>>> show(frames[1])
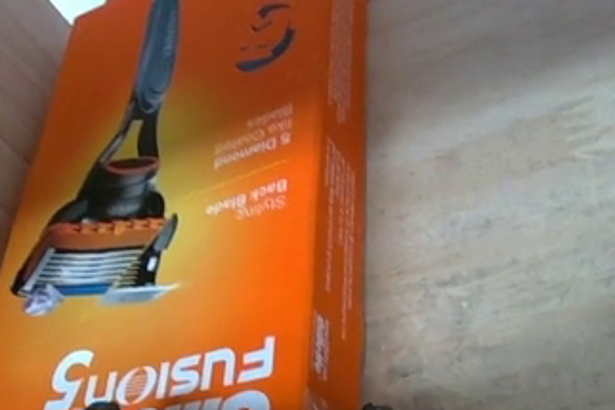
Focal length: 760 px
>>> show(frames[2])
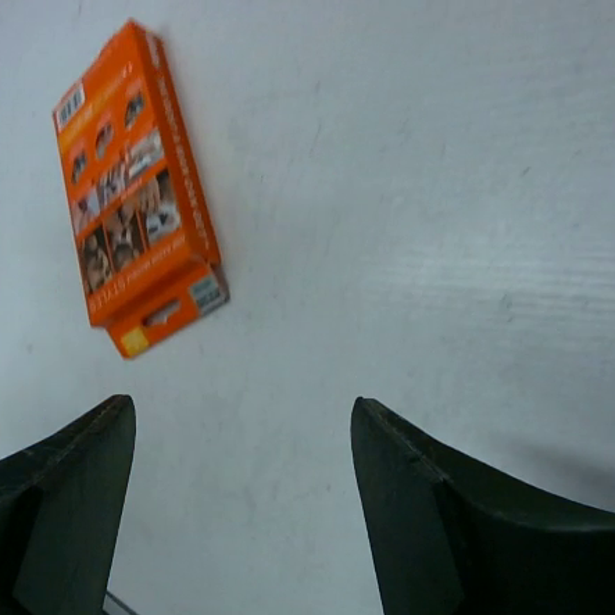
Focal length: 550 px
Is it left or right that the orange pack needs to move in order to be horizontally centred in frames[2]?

right

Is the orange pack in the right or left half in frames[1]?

left

